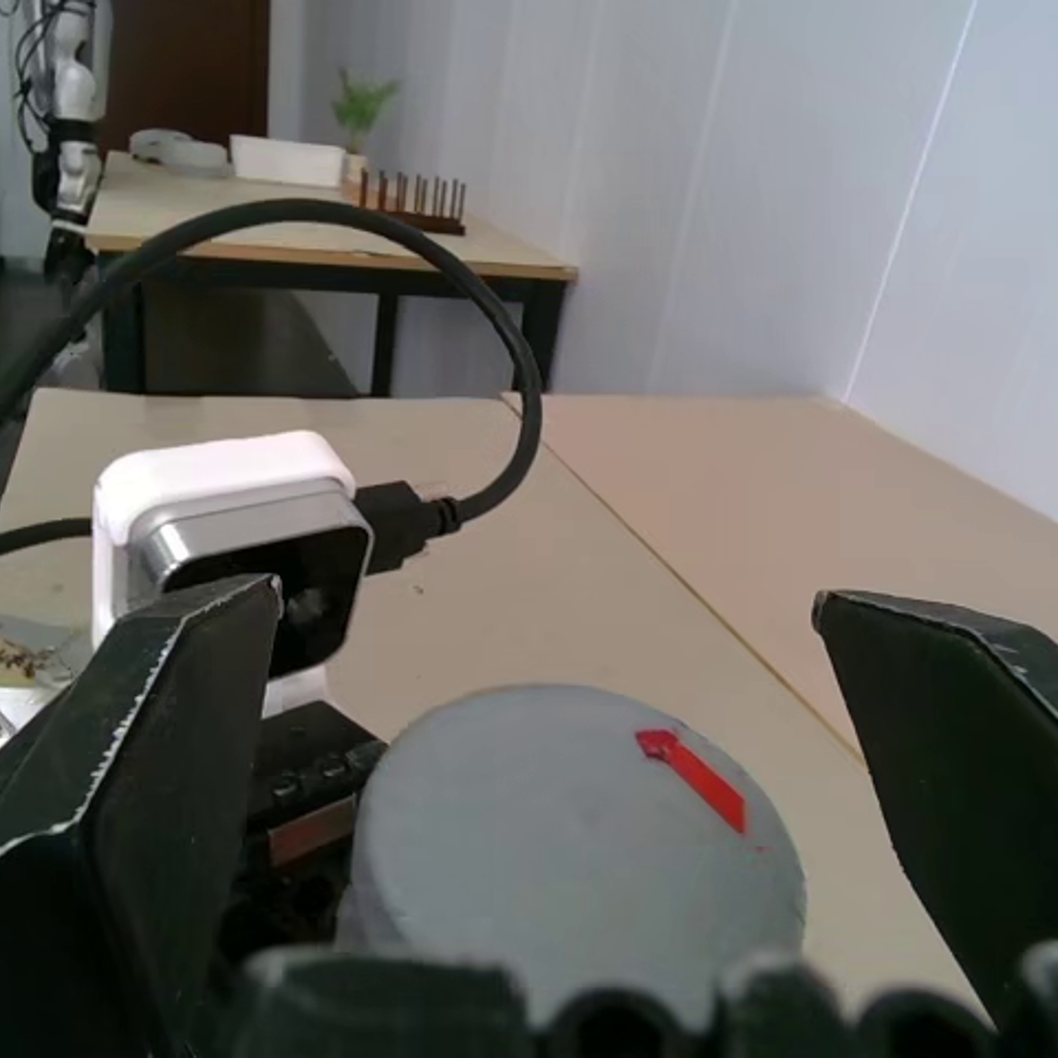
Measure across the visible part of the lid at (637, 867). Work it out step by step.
Physical size ≈ 4.9 cm
Opposite edges: (357, 818), (806, 898)
Size in pixels = √((806 − 357)² + (898 − 818)²) = 456 px
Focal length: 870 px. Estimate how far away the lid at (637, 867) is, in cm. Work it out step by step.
Distance from the camera = focal length × physical size ÷ size in pixels = 870 × 4.9 ÷ 456 = 9.3 cm
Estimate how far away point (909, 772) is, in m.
0.085
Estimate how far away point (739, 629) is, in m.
0.497
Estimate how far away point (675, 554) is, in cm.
57.0
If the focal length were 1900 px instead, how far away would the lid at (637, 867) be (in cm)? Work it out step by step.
Distance from the camera = focal length × physical size ÷ size in pixels = 1900 × 4.9 ÷ 456 = 20.4 cm
